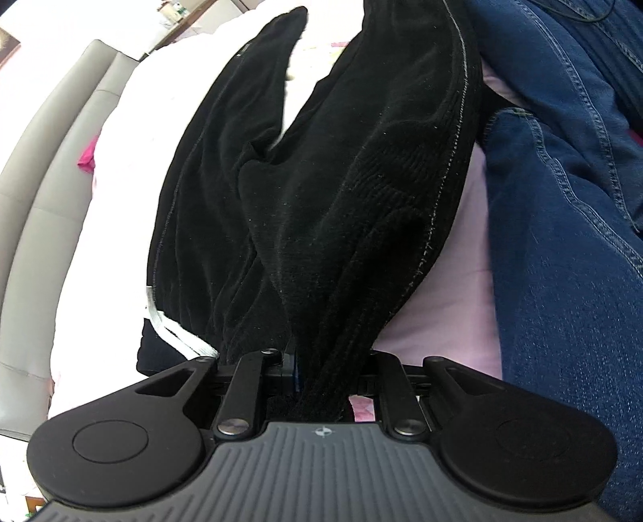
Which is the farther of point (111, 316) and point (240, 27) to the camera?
point (240, 27)

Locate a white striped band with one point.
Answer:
(168,321)

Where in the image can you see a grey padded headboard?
(52,168)

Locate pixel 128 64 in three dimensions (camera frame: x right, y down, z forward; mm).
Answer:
(-942, -969, 945)

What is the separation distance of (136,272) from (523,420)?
538 millimetres

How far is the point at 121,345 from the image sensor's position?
398 mm

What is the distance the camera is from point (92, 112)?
838 millimetres

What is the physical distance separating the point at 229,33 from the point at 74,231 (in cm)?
85.7

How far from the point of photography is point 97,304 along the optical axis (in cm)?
48.7

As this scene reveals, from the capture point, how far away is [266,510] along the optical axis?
0.121ft

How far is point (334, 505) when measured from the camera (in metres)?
0.039

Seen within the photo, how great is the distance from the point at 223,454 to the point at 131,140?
0.921 metres

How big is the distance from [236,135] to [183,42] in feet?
2.887

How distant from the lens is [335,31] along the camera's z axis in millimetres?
404

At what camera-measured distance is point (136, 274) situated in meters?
0.438

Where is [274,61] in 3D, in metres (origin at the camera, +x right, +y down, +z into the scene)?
(-0.095, -0.388, 0.465)

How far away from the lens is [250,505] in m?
0.038

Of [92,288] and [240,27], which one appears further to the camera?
[240,27]
